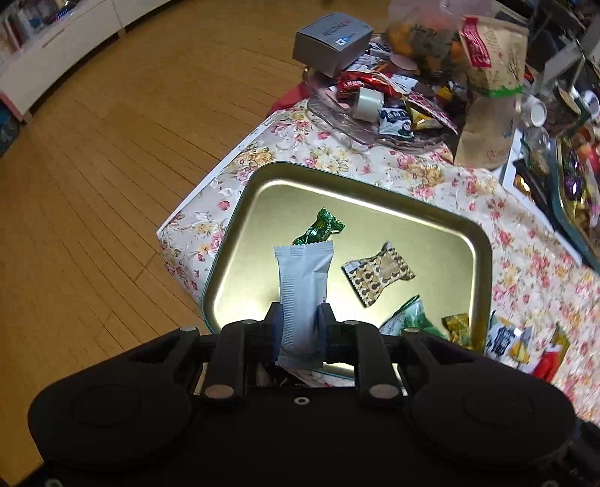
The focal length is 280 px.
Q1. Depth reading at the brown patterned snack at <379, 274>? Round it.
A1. Approx. 12 inches.

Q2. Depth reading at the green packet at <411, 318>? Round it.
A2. Approx. 10 inches.

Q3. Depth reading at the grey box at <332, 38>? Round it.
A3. Approx. 13 inches.

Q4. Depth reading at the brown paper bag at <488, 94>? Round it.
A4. Approx. 11 inches.

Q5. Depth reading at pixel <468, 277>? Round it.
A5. Approx. 12 inches.

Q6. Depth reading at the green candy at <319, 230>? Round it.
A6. Approx. 12 inches.

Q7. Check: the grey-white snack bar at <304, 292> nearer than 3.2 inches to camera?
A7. No.

